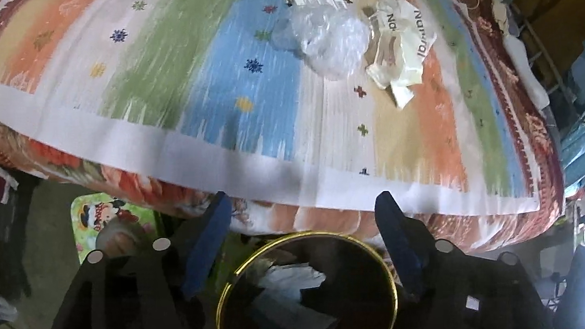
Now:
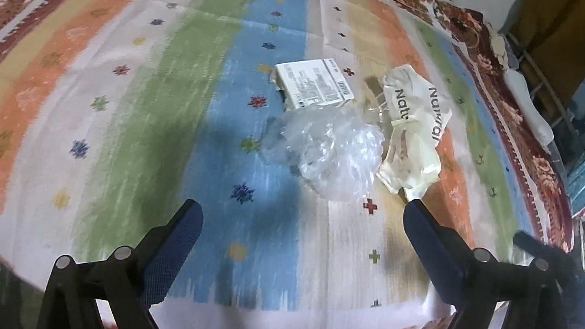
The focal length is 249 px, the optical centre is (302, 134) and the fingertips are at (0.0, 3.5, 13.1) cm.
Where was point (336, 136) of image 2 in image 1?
[331, 21]
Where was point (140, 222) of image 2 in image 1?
[167, 81]
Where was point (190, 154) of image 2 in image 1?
[214, 36]
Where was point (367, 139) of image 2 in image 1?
[354, 24]
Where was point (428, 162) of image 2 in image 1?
[410, 60]
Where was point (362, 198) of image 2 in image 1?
[352, 79]
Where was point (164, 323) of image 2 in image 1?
[173, 161]
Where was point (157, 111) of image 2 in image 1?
[188, 10]
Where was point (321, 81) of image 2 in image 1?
out of view
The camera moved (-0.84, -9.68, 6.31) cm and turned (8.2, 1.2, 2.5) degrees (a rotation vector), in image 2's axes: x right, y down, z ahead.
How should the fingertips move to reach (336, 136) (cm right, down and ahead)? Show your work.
Same point in image 1: (331, 21)
Lens distortion: too large to triangulate
Estimated depth ~ 22.8 cm
Right of the camera = (x - centre x) * depth / focal length = (336 - 302) * 22.8 / 249 = 3.1 cm
Down from the camera = (y - centre y) * depth / focal length = (136 - 134) * 22.8 / 249 = 0.2 cm
From the fingertips = (right, down, depth) - fingertips = (3.1, 0.2, 22.8) - (0.0, 3.5, 13.1) = (3.1, -3.3, 9.7) cm
Would closing now pinch that exact spot? no
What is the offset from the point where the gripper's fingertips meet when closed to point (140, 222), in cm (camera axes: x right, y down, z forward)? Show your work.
Same point in image 1: (167, 81)
Lens distortion: too large to triangulate
Estimated depth ~ 17.8 cm
Right of the camera ~ -14.5 cm
Down from the camera ~ 7.9 cm
From the fingertips = (right, down, depth) - fingertips = (-14.5, 7.9, 17.8) - (0.0, 3.5, 13.1) = (-14.5, 4.4, 4.7) cm
Would closing now pinch that exact spot? no
